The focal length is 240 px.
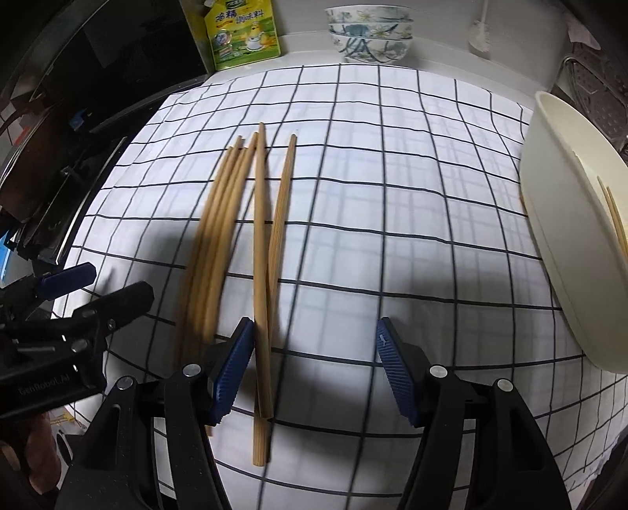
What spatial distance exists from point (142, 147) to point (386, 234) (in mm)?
313

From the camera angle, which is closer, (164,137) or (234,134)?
(234,134)

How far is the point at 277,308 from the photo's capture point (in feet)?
0.439

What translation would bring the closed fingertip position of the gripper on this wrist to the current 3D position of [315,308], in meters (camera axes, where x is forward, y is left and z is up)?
(0.003, 0.001, 0.014)

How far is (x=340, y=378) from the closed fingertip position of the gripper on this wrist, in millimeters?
28

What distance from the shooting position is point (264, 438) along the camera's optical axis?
0.104 metres

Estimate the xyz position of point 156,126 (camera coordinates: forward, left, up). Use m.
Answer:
(0.237, 0.220, 0.195)

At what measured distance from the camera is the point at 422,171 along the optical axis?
164 millimetres

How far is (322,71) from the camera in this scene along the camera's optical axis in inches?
8.75

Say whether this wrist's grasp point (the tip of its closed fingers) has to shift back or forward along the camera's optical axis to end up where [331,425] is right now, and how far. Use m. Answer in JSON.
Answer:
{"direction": "back", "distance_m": 0.023}

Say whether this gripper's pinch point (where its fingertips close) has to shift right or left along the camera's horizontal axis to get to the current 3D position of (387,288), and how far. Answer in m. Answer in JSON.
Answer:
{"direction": "right", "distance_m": 0.040}

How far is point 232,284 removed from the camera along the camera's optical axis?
142 millimetres

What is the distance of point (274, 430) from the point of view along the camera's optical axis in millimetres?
107

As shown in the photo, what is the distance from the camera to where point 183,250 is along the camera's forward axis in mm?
157

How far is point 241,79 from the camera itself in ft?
0.791

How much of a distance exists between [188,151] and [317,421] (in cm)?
26.0

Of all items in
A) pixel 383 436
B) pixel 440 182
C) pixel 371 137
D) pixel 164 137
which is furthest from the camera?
pixel 164 137

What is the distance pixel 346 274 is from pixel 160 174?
0.688 feet

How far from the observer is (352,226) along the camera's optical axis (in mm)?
150

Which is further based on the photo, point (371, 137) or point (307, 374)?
point (371, 137)

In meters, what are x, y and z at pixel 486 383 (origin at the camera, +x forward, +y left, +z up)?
(0.104, -0.101, -0.069)

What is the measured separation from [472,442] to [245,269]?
17.7 centimetres

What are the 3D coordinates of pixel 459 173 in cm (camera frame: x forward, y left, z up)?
(16.2, -11.8, 7.8)

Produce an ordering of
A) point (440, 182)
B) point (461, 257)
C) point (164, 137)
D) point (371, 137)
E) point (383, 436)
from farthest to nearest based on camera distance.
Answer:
point (164, 137), point (371, 137), point (440, 182), point (461, 257), point (383, 436)

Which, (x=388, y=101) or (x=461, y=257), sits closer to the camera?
(x=461, y=257)

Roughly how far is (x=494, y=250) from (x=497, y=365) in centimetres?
7.8

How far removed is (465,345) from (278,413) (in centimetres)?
11.2
